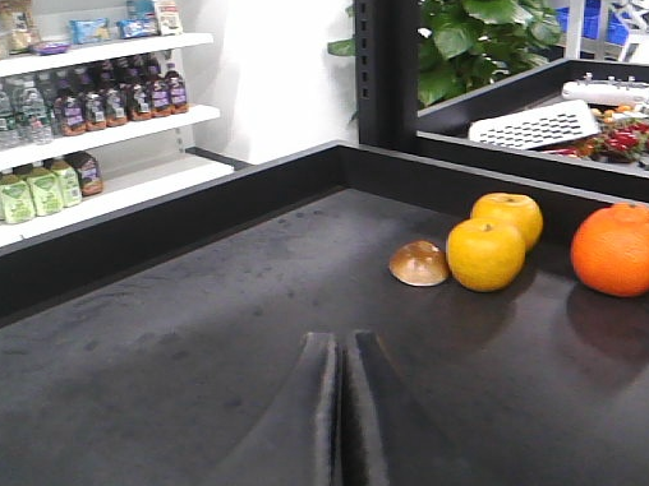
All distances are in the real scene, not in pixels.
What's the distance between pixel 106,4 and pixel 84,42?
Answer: around 19.4 cm
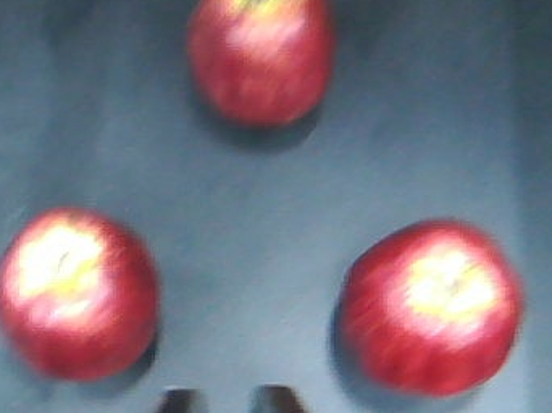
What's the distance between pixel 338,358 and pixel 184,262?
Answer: around 8.8 cm
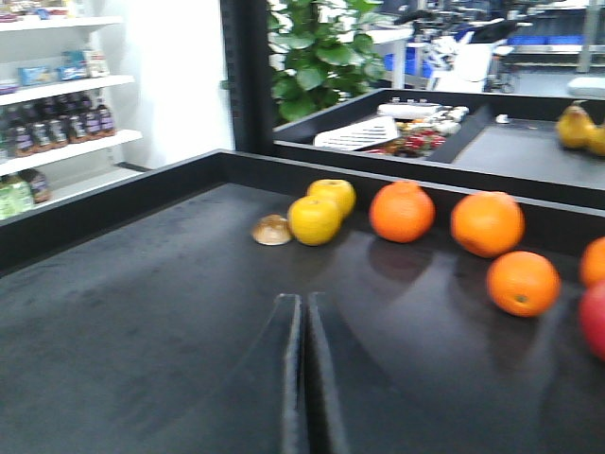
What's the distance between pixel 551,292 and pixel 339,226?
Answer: around 35.3 cm
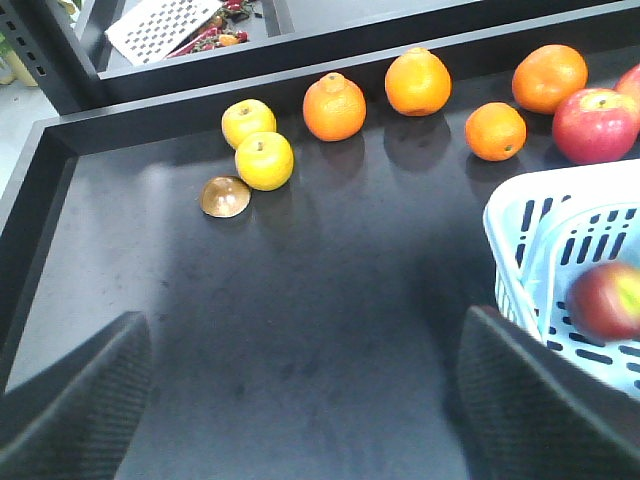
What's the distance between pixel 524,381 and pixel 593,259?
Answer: around 51.3 cm
